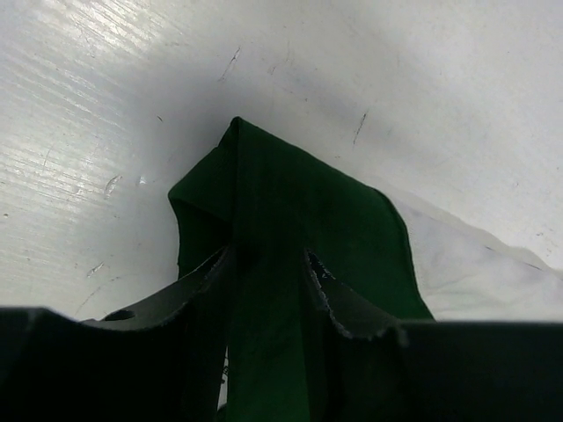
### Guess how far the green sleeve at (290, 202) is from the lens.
About 16 centimeters from the camera.

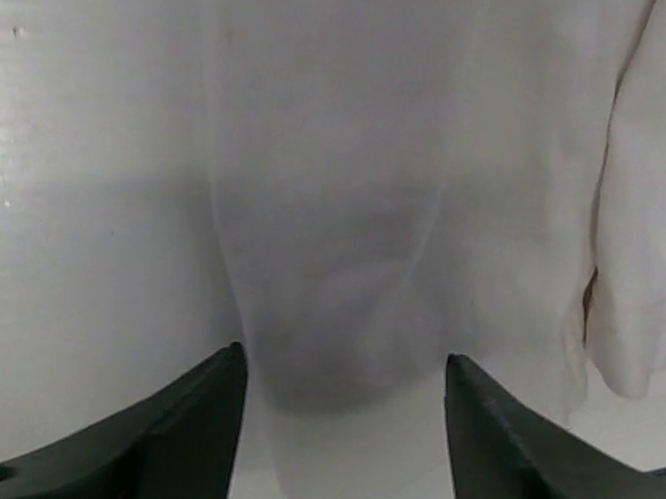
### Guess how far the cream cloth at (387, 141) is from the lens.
About 16 centimeters from the camera.

